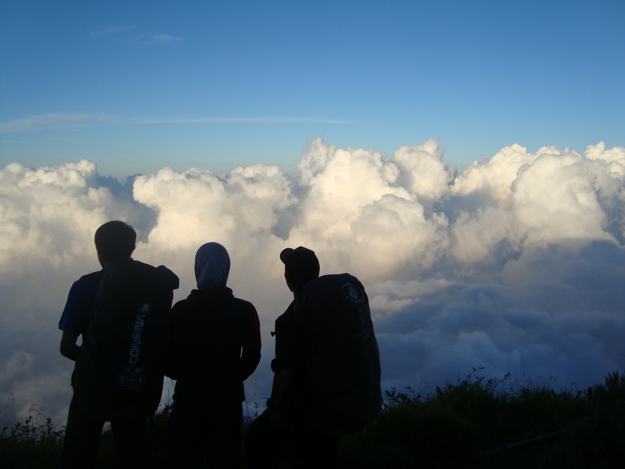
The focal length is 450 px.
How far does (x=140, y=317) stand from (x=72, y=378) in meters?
0.56

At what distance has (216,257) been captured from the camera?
293 cm

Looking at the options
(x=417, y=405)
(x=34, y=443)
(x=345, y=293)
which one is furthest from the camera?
(x=417, y=405)

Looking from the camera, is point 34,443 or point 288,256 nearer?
point 288,256

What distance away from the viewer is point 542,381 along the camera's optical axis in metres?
6.12

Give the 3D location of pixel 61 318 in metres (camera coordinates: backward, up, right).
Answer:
(-2.62, -0.49, -1.46)

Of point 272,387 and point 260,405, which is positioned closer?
point 272,387

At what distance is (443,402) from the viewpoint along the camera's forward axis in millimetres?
5090

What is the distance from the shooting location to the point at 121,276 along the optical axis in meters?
2.73

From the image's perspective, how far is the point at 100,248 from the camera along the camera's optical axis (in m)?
2.90

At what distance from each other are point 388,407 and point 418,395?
2.23ft

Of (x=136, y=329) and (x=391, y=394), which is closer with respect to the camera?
(x=136, y=329)

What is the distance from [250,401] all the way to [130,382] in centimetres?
265

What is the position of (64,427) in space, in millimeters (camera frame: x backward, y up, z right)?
(-4250, -1815, -2338)

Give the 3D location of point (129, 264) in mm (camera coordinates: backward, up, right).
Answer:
(-2795, -185, -1136)

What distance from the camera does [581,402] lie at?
5094 millimetres

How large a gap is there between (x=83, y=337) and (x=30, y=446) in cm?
188

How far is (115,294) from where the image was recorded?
269 cm

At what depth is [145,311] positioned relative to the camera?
275cm

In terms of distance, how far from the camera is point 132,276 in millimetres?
2746

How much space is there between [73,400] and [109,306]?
0.64 meters

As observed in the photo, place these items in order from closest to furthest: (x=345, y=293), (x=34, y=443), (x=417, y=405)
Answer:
(x=345, y=293) < (x=34, y=443) < (x=417, y=405)

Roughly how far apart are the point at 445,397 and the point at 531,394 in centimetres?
106
